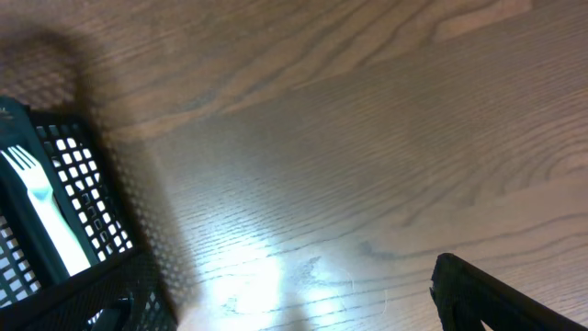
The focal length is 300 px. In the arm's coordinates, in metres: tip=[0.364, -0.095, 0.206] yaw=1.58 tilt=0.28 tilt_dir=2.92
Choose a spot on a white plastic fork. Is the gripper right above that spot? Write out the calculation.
White plastic fork: at (25, 165)
Spot straight below the gripper: (278, 164)
Offset right in the picture ≈ -0.241 m
Offset up in the picture ≈ 0.002 m
Picture right, in the arm's axes = (cos(yaw), sin(yaw)) = (cos(1.58), sin(1.58)) = (-0.009, 1.000)
Picture up, in the arm's axes = (-sin(yaw), cos(yaw)) = (-1.000, -0.009)
Move = offset right * picture right + offset up * picture up = -0.241 * (-0.009, 1.000) + 0.002 * (-1.000, -0.009) = (0.000, -0.241) m
Target = tip + move = (0.364, -0.095) + (0.000, -0.241) = (0.364, -0.336) m
Distance to move = sqrt(0.000^2 + (-0.241)^2) = 0.241 m
Lined up (within 0.02 m)? 0.241 >= 0.02, so no
